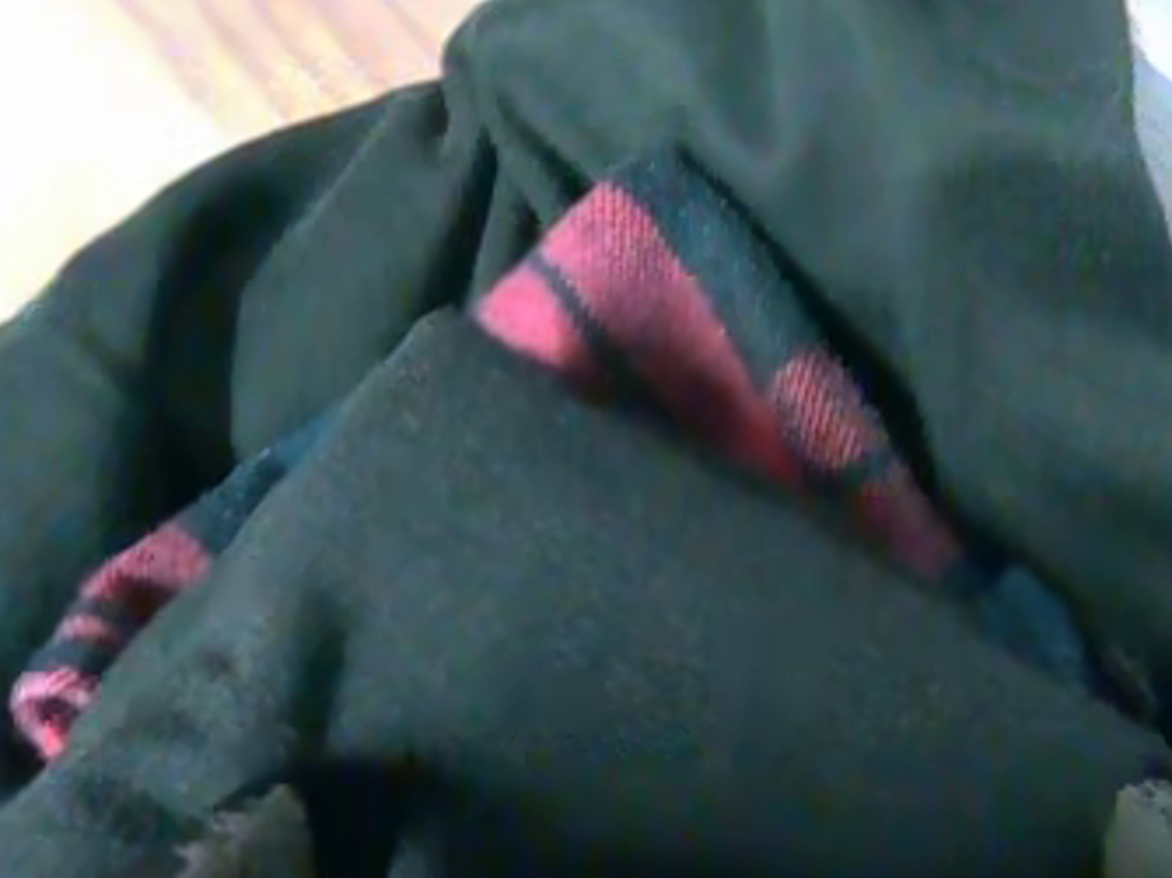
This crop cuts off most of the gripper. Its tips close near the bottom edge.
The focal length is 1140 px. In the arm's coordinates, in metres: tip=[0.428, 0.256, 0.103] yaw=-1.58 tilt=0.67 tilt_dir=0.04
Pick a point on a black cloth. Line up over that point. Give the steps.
Black cloth: at (750, 494)
Spot straight below the gripper: (704, 873)
Gap right in the image ≈ 0.004 m
Gap up in the image ≈ 0.031 m
Image right, in the arm's axes = (cos(yaw), sin(yaw)) = (cos(-1.58), sin(-1.58)) = (-0.009, -1.000)
Image up, in the arm's axes = (-sin(yaw), cos(yaw)) = (1.000, -0.009)
Move = gap right · image right + gap up · image up = 0.004 · (-0.009, -1.000) + 0.031 · (1.000, -0.009) = (0.031, -0.004) m
Goal = tip + move = (0.428, 0.256) + (0.031, -0.004) = (0.459, 0.252) m
Distance to move = √(0.031² + (-0.004)²) = 0.031 m
Lined up before moving (within 0.02 m)? 0.031 ≥ 0.02, so no
